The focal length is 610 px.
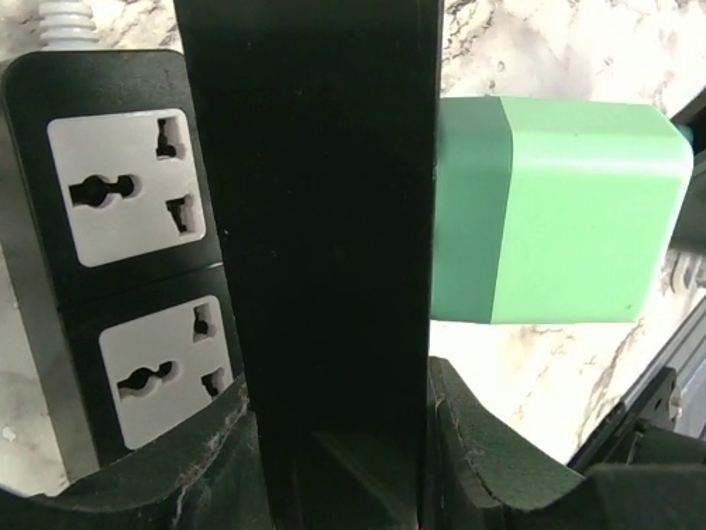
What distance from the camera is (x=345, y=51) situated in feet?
0.237

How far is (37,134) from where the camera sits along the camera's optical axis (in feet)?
0.444

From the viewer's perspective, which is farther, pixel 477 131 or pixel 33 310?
pixel 33 310

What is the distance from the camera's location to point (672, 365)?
0.545 m

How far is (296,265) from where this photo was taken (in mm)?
88

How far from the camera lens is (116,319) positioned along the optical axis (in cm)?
15.2

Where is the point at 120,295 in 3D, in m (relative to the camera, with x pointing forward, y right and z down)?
(0.152, -0.057, 0.008)

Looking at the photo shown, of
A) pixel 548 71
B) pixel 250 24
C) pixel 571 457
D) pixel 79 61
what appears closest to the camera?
pixel 250 24

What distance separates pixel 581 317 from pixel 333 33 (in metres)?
0.076

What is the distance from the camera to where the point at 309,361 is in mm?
97

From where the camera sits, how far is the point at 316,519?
0.117 meters

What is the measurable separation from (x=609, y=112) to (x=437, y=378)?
60 mm

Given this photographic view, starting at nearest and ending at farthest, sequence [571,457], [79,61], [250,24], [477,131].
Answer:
[250,24] → [477,131] → [79,61] → [571,457]

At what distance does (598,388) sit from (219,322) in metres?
0.352

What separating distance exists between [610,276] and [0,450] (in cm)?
16.0

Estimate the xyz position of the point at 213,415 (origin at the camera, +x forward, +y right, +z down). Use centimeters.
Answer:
(10.2, -2.3, 2.5)

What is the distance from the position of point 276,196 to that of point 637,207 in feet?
0.211

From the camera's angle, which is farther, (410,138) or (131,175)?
(131,175)

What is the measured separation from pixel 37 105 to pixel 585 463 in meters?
0.426

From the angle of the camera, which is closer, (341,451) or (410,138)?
(410,138)

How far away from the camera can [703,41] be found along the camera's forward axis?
1.642ft

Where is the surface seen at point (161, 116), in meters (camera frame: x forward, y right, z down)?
(0.154, -0.047, -0.036)

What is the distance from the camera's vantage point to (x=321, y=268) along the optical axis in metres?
0.088
